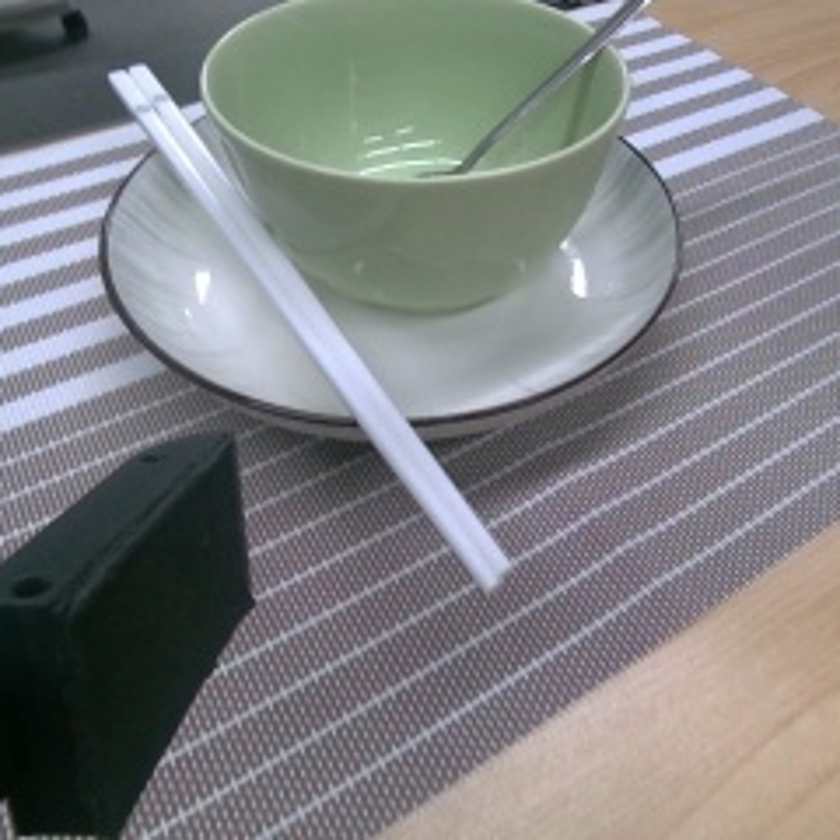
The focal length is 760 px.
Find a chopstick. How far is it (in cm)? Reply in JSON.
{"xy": [211, 183], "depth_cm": 23.5}
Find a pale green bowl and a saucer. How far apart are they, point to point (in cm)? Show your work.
Pale green bowl: at (358, 89), depth ~ 26.2 cm
Saucer: at (477, 365), depth ~ 23.3 cm
Gap across the image ~ 10.6 cm
Depth gap = 26.2 - 23.3 = 2.9 cm
Distance = sqrt(gap across the image**2 + depth gap**2) = sqrt(10.6**2 + 2.9**2) = 11.0 cm
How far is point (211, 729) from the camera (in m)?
0.17
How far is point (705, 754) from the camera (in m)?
0.17
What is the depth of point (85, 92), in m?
1.46
